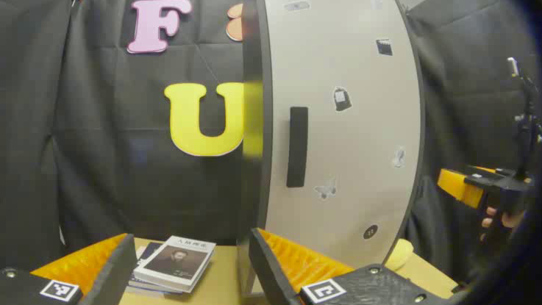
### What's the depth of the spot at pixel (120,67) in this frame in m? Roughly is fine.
0.76

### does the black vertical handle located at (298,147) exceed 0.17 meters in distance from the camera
Yes

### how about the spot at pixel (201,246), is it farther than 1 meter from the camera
No

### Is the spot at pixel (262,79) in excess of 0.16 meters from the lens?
Yes

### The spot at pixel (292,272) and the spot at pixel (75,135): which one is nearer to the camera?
spot at pixel (292,272)

